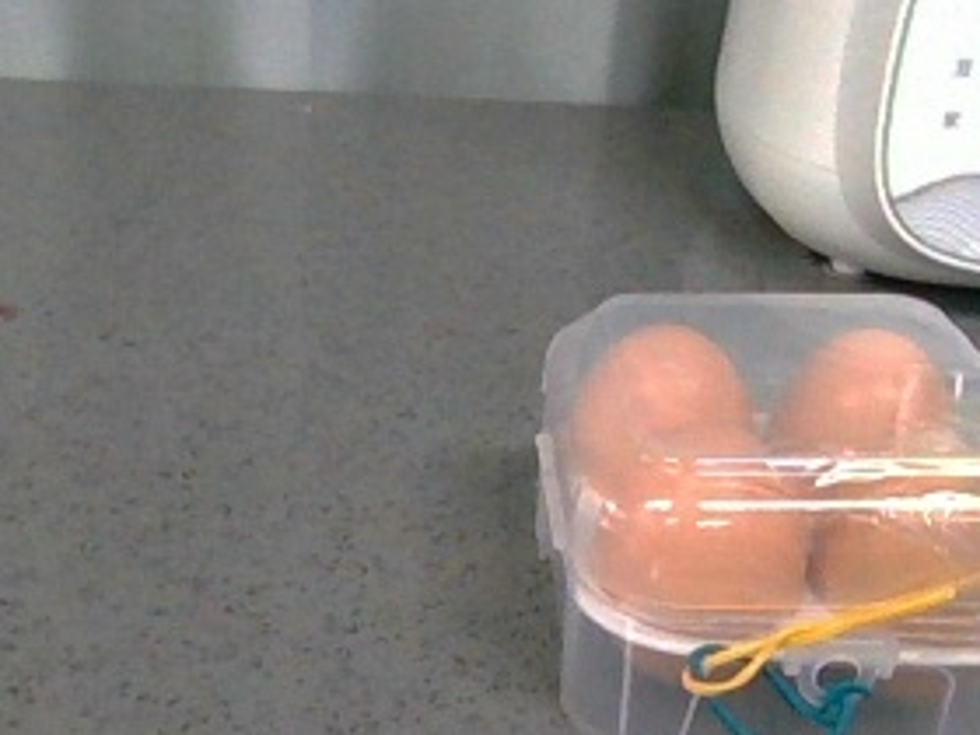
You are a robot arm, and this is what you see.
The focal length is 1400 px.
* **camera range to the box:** 26.3 cm
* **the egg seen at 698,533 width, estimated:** 3.9 cm
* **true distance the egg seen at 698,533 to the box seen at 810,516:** 2.2 cm
